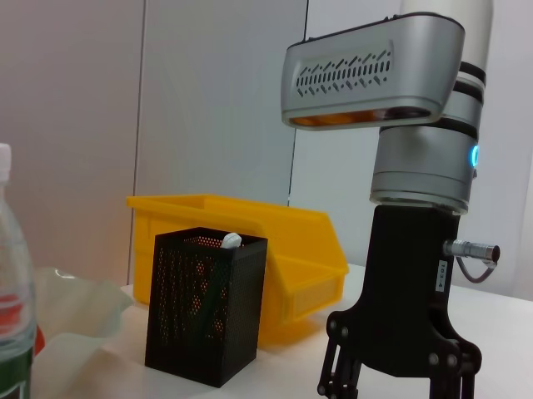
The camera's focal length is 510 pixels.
**Question:** Would the bottle seen at 17,297 have to move rightward in the picture to reach its centre?
**Answer:** Yes.

**Question:** To tow the bottle seen at 17,297 toward the nearer side edge of the picture, do you pull it right?
**Answer:** No.

